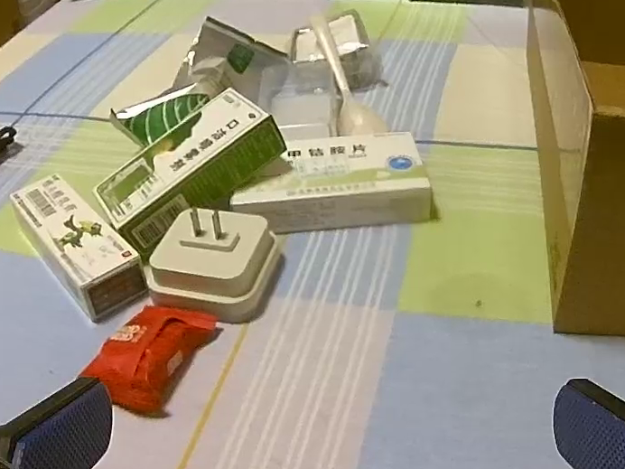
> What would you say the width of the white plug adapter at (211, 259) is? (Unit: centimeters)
6.5 centimeters
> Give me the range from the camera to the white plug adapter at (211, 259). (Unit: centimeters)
35.4 centimeters
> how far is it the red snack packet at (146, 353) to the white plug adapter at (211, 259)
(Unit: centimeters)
6.5 centimeters
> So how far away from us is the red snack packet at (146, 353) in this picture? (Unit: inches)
12.3 inches
